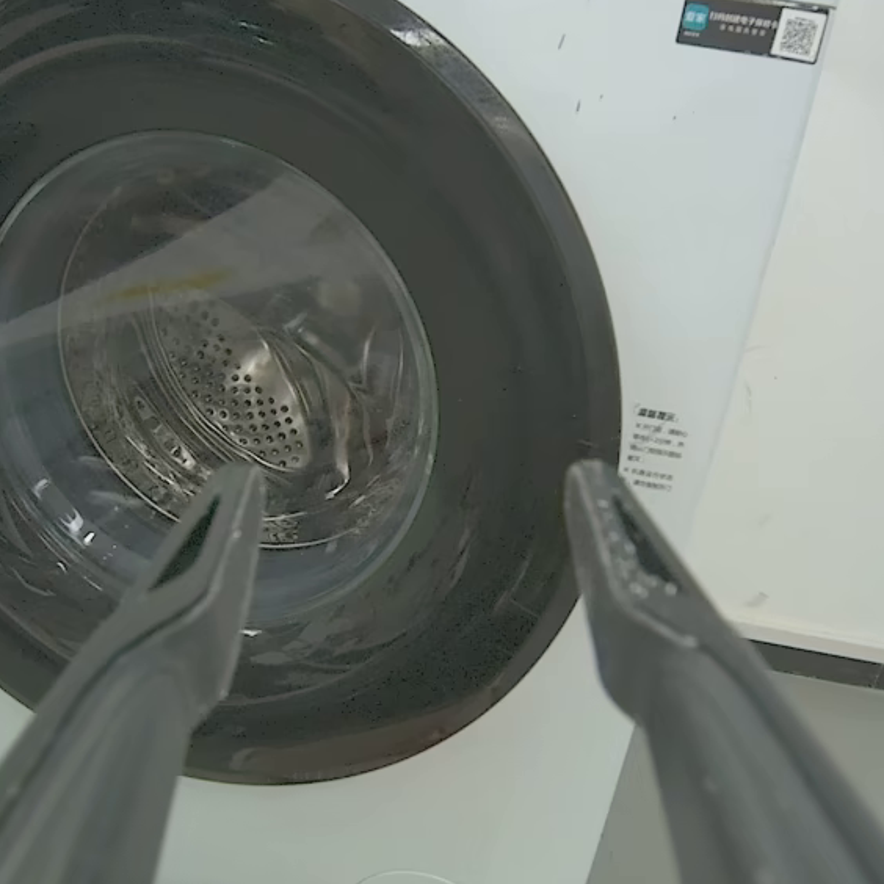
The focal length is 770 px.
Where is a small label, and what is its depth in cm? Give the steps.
Location: (745, 24)
Endpoints: (683, 14), (822, 36)
Apparent span = √((822 - 683)² + (36 - 14)²) = 141 px
Actual span ≈ 6.7 cm
Depth = focal length · actual span / apparent span = 770 · 6.7 / 141 = 36.6 cm
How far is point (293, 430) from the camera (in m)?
0.520
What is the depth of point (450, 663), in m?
0.455
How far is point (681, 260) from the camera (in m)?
0.405
